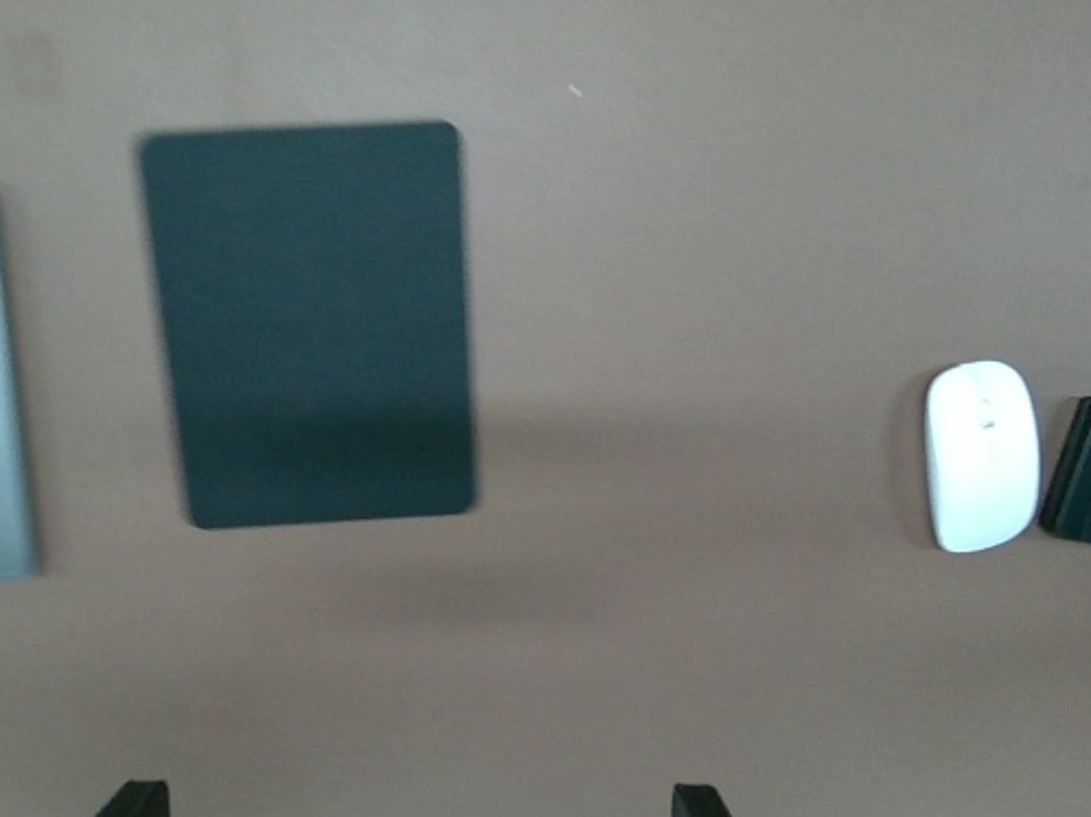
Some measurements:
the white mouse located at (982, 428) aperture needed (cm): 6.5
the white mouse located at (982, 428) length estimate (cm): 11.0
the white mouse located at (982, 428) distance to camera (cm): 47.5
